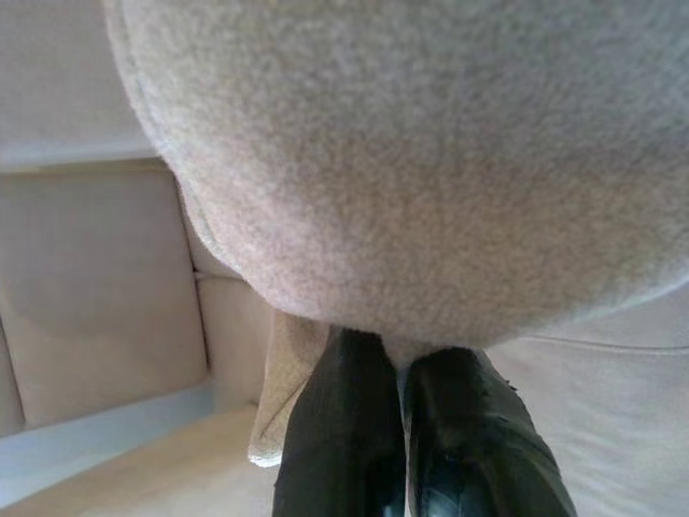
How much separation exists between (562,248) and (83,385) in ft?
3.540

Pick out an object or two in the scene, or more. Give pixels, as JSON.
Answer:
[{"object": "pillow cloth", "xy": [432, 163]}]

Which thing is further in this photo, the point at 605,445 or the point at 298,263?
the point at 605,445

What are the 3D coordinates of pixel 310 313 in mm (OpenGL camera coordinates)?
(-5, -8, -64)

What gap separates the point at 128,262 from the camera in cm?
93.4

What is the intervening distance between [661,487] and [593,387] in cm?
10.5

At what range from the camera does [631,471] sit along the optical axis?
0.408 meters

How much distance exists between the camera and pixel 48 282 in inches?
34.51

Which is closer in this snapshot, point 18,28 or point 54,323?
point 18,28

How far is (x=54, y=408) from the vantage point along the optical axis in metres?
0.901

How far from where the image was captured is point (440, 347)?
2.48 inches

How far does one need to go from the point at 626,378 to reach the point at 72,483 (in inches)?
35.89

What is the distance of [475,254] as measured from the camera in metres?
0.055

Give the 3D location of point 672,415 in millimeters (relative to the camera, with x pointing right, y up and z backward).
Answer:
(287, -133, -375)

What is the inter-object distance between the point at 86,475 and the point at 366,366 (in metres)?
0.967

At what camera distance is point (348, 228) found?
0.180 ft

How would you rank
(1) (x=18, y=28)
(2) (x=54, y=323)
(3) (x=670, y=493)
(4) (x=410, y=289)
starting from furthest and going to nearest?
(2) (x=54, y=323) → (1) (x=18, y=28) → (3) (x=670, y=493) → (4) (x=410, y=289)

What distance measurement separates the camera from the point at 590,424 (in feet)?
1.384
